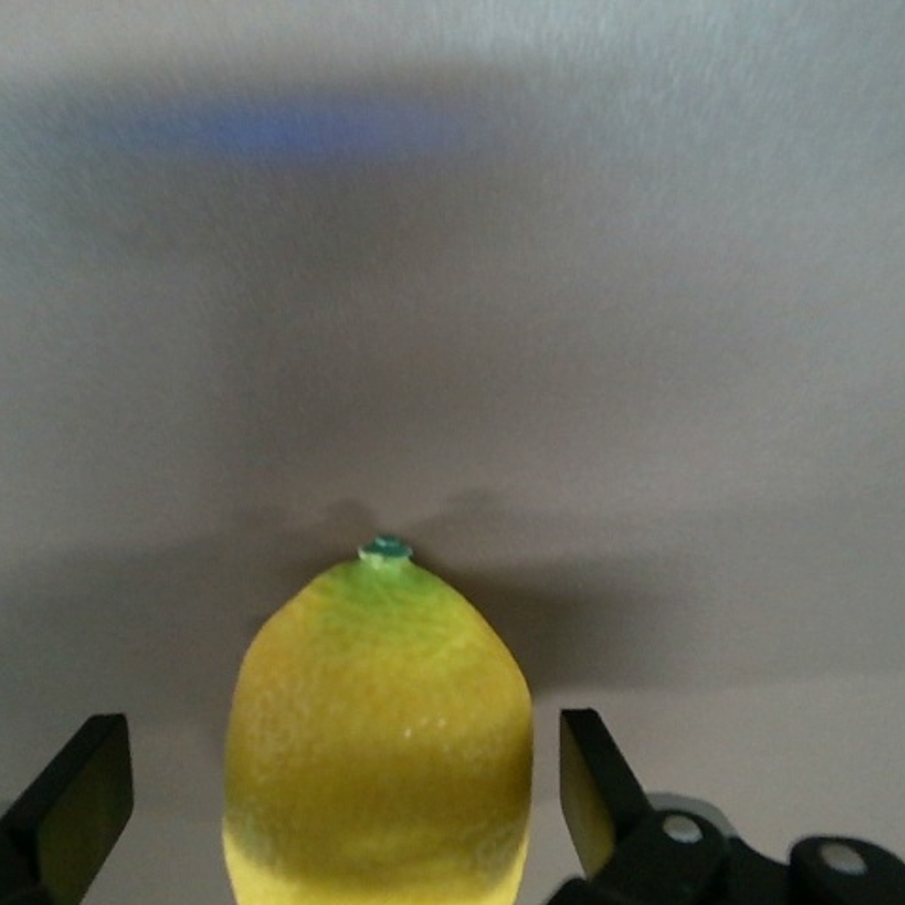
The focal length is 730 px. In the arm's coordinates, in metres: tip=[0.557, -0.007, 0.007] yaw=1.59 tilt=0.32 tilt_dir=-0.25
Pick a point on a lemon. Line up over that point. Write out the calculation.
Lemon: at (381, 738)
Where the gripper would land: (351, 693)
Offset right in the image ≈ 0.011 m
Offset up in the image ≈ 0.030 m, ignoring height (the point only appears below the landing spot because of the viewpoint)
Image right, in the arm's axes = (cos(yaw), sin(yaw)) = (cos(1.59), sin(1.59)) = (-0.019, 1.000)
Image up, in the arm's axes = (-sin(yaw), cos(yaw)) = (-1.000, -0.019)
Move = offset right · image right + offset up · image up = 0.011 · (-0.019, 1.000) + 0.030 · (-1.000, -0.019) = (-0.030, 0.010) m
New position = tip + move = (0.557, -0.007) + (-0.030, 0.010) = (0.527, 0.003) m
Length of the move = √((-0.030)² + 0.010²) = 0.032 m
Lined up before the move (within 0.02 m)? 0.032 ≥ 0.02, so no
